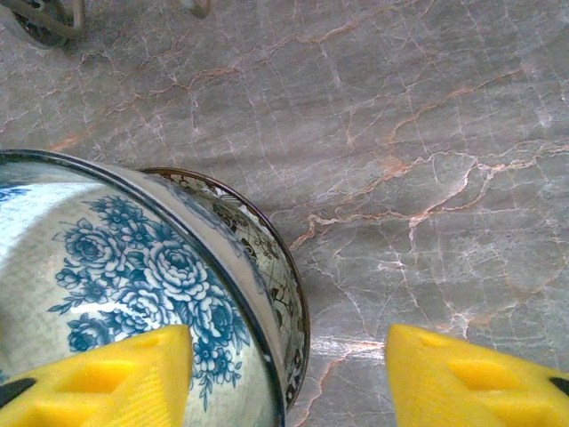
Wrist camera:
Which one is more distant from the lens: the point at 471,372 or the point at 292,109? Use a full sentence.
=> Comparing the point at 292,109 and the point at 471,372, the more distant object is the point at 292,109.
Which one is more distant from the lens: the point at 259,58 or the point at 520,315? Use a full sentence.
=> Comparing the point at 520,315 and the point at 259,58, the more distant object is the point at 259,58.
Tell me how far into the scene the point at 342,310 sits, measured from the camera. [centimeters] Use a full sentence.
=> The depth of the point at 342,310 is 17.2 cm.
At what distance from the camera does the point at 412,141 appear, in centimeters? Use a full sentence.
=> Measured from the camera, the point at 412,141 is 16.1 cm away.
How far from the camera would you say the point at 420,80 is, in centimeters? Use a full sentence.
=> The distance between the lens and the point at 420,80 is 15.9 cm.
